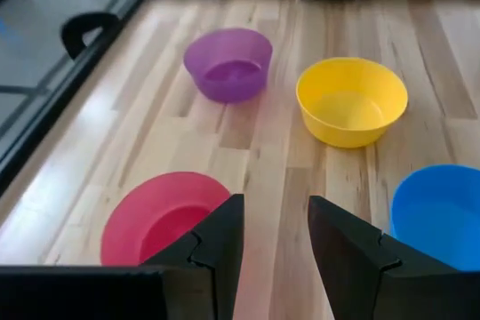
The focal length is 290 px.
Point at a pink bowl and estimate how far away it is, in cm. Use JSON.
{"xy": [172, 201], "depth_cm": 29.5}
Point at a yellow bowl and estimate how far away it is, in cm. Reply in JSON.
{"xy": [352, 96], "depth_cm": 37.1}
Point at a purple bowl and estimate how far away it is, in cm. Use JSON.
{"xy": [228, 56], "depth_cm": 44.0}
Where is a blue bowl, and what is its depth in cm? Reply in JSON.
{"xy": [462, 214], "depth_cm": 27.2}
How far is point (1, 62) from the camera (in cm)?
204.6
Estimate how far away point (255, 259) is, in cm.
26.8
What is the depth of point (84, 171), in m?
0.34
